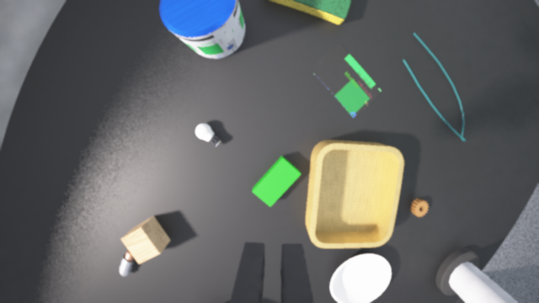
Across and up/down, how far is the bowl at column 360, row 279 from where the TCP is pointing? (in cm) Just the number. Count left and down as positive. (-13.3, 16.2)
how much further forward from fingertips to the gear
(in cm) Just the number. 19.9
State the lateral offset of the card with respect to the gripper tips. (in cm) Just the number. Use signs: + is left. -9.1
